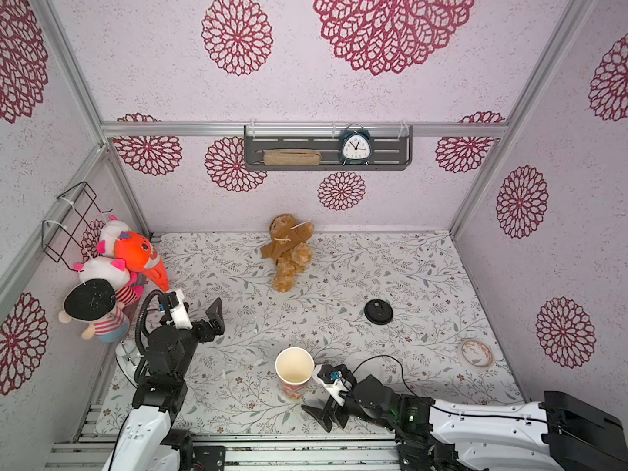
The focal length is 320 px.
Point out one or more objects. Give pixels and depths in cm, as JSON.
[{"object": "black cup lid", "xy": [378, 311], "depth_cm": 100.7}, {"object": "teal alarm clock", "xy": [356, 147], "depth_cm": 91.6}, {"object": "black wire basket", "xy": [63, 236], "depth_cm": 76.8}, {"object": "black-haired doll plush", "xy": [96, 302], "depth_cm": 78.4}, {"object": "pink white pig plush", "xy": [104, 266], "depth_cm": 85.8}, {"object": "brown teddy bear plush", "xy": [288, 244], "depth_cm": 109.1}]
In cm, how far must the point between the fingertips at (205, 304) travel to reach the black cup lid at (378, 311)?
53.0
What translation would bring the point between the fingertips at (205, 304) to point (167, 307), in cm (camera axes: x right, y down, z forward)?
-3.9, -1.0, -14.8
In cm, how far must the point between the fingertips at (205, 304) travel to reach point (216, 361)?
20.9
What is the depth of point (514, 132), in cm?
94.3
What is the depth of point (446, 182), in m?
1.124
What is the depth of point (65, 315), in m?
0.771
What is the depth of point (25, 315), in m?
0.702
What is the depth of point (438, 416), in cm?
57.7
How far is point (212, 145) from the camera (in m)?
1.005
